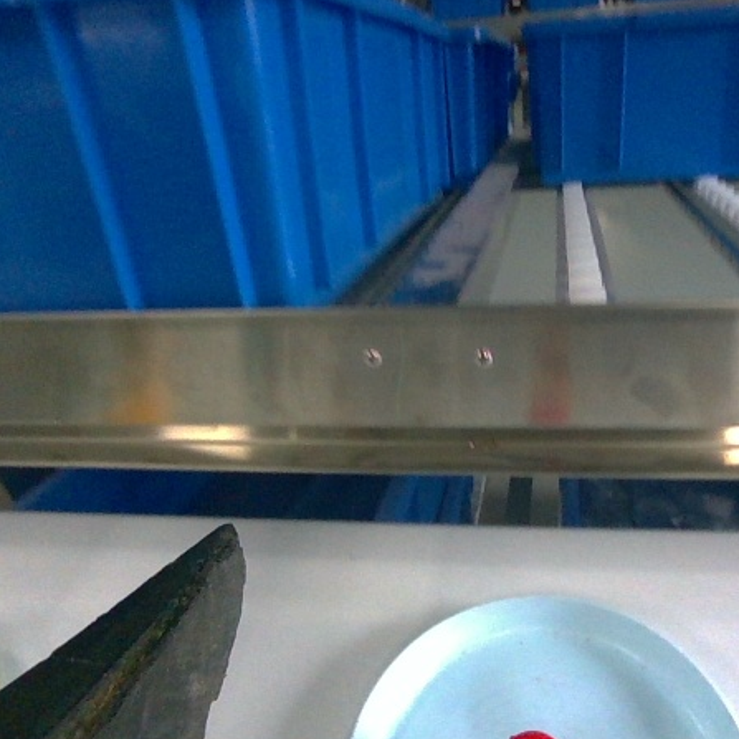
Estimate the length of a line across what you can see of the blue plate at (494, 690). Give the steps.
True size ≈ 17.1 cm
Endpoints: (374, 690), (716, 690)
Size in pixels = 716 − 374 = 342 px
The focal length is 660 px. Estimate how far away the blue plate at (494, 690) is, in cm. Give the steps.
Distance = focal length × true size / size in pixels = 660 × 17.1 / 342 = 33.0 cm
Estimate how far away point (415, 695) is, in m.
0.346
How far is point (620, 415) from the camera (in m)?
0.349
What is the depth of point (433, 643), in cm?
36.1
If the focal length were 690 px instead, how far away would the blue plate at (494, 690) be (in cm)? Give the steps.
Distance = focal length × true size / size in pixels = 690 × 17.1 / 342 = 34.5 cm
